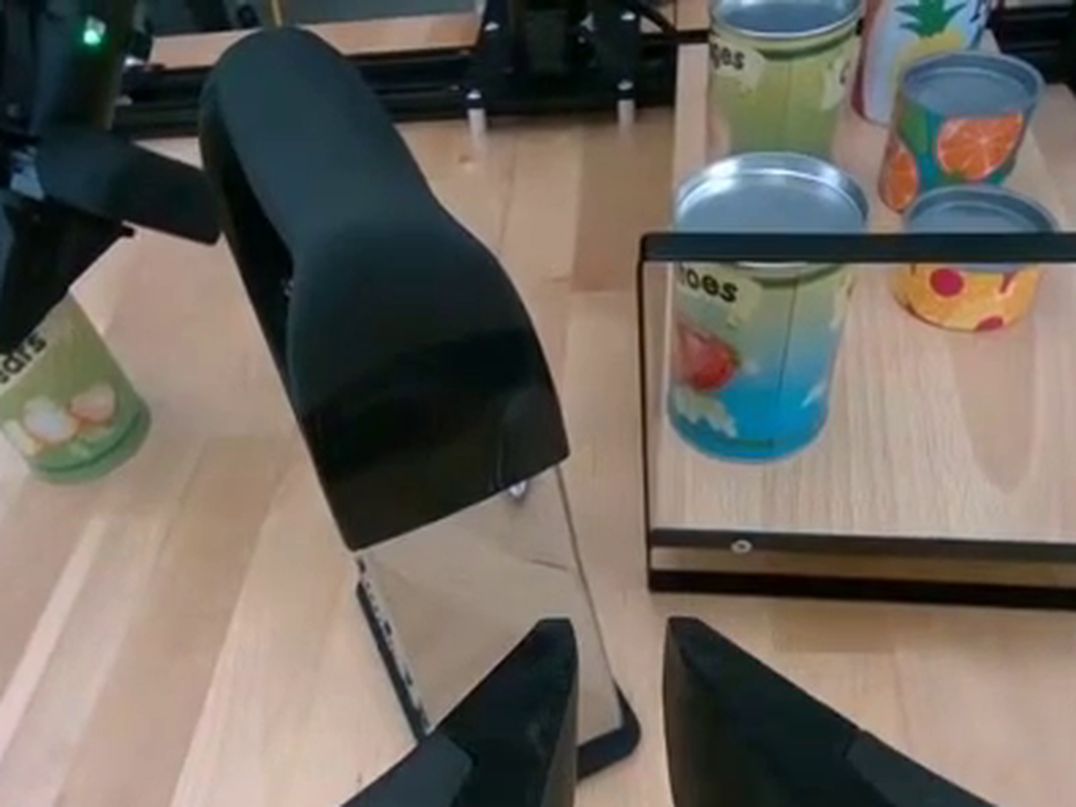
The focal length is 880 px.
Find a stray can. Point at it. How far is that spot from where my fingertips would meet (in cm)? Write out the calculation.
Where the fingertips would meet: pixel (614, 651), depth ≈ 11.0 cm
Stray can: pixel (792, 99), depth ≈ 39.5 cm
Forward = object depth − fingertip depth = 39.5 − 11.0 = 28.5 cm
Right of the fingertips ≈ 10.7 cm
Down from the fingertips ≈ -19.9 cm
Distance = √(forward² + right² + down²) = √(28.5² + 10.7² + (-19.9)²) = 36.4 cm
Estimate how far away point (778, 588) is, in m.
0.369
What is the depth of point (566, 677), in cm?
8.8
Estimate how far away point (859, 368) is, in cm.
38.6
